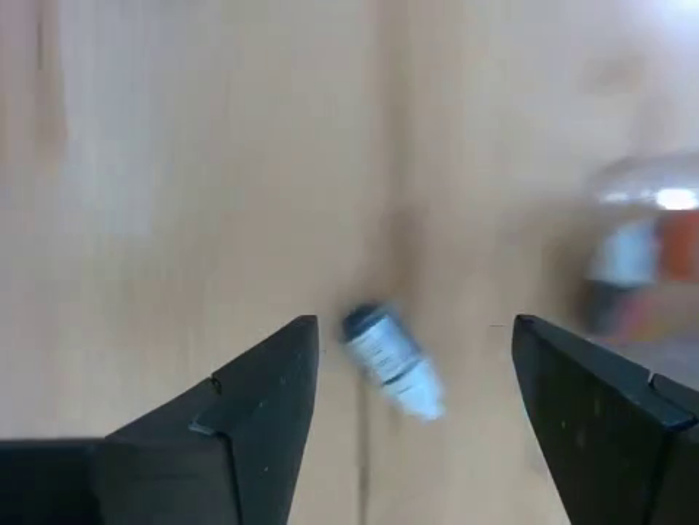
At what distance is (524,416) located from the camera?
0.609ft

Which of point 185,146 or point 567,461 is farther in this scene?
point 185,146

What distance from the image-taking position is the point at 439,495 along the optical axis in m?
0.182

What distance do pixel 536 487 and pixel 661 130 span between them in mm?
156

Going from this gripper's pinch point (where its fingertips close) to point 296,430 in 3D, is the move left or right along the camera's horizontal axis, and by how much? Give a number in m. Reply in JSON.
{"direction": "left", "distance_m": 0.028}

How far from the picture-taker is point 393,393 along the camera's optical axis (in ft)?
0.506

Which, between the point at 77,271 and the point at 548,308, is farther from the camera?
the point at 548,308

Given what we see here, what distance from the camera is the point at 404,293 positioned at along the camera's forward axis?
166mm

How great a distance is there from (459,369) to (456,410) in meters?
0.016

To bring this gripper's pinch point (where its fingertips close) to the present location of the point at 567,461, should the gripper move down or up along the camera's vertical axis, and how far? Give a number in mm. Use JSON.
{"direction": "down", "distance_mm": 17}

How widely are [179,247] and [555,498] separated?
182 millimetres

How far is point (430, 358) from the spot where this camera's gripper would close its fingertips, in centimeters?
6.7

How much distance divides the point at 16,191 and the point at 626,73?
20.8 centimetres

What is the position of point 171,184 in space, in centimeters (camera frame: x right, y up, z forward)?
(-5.2, 2.3, 14.3)

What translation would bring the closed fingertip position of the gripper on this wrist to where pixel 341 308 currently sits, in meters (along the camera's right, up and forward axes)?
(-0.021, 0.003, 0.053)

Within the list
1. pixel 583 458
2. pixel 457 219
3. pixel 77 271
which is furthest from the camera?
pixel 457 219

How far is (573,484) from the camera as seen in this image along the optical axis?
3.11 inches

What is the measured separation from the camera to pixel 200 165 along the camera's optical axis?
144 mm

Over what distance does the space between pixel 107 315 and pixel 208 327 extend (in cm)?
2.9

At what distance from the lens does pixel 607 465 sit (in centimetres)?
6.9

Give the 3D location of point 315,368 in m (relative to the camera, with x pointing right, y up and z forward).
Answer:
(-0.007, -0.022, 0.101)

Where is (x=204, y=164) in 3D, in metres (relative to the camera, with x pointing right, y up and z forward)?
(-0.043, 0.029, 0.144)

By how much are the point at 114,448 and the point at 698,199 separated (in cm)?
23.0

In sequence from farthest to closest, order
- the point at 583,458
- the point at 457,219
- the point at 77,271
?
the point at 457,219
the point at 77,271
the point at 583,458

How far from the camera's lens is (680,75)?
181mm

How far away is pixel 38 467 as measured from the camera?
36 millimetres

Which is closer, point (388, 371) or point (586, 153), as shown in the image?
point (388, 371)
